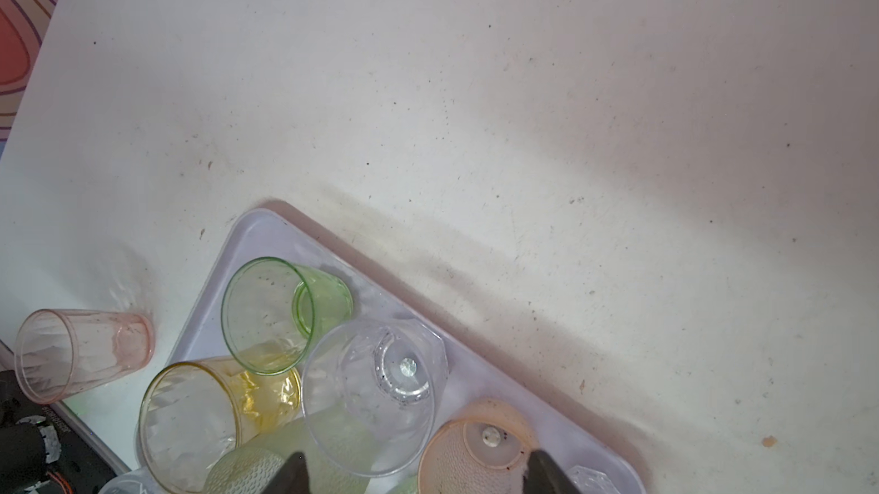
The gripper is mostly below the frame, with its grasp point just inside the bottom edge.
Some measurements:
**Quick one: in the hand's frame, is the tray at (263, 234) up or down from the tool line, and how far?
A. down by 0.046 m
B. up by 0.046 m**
A

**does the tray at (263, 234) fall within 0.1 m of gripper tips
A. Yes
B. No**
B

